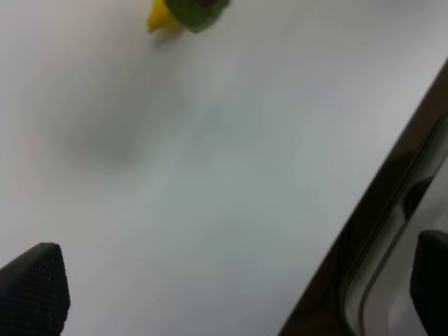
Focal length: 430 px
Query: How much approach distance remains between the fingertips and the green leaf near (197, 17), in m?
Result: 0.168 meters.
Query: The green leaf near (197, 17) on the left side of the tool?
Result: Yes.
